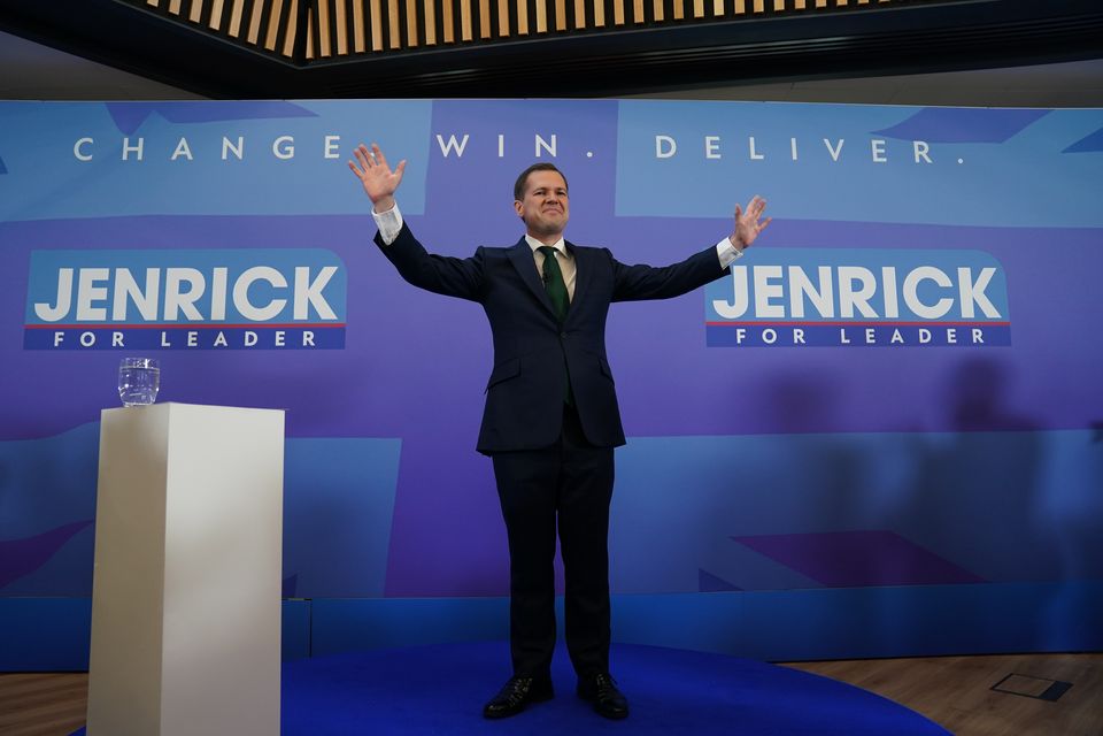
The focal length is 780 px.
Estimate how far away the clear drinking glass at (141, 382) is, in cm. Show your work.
Opposite edges: (138, 357), (138, 406)
Actual span: about 12.1 cm
Span in pixels = 406 - 357 = 49 px
Distance from the camera = focal length * actual span / span in pixels = 780 * 12.1 / 49 = 192.6 cm
